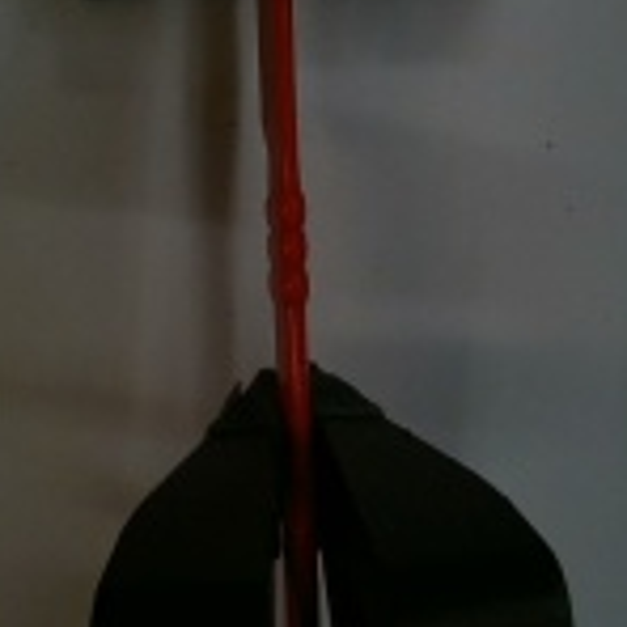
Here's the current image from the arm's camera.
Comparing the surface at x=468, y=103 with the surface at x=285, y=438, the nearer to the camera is the surface at x=285, y=438.
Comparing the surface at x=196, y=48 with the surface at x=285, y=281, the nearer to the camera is the surface at x=285, y=281.
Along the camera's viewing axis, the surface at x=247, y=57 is 16.7 cm out.
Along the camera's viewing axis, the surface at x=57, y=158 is 16.7 cm out.
